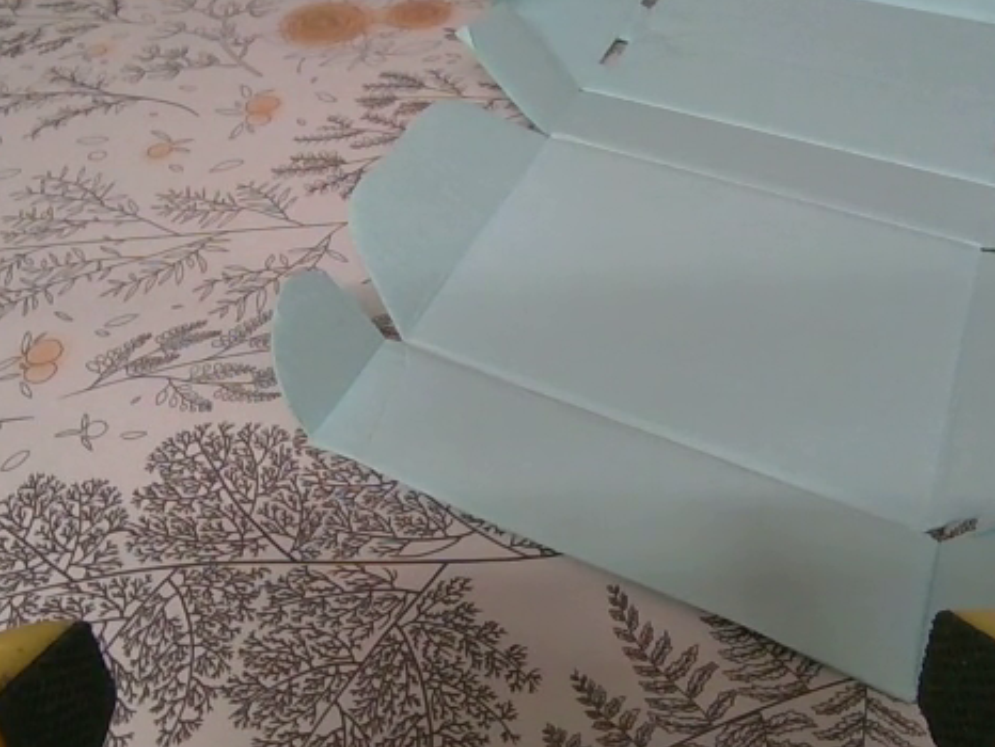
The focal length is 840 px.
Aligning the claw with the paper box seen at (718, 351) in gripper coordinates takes 6 cm right and 3 cm down.
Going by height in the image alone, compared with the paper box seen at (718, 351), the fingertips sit lower.
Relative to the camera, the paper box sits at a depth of 23 cm.
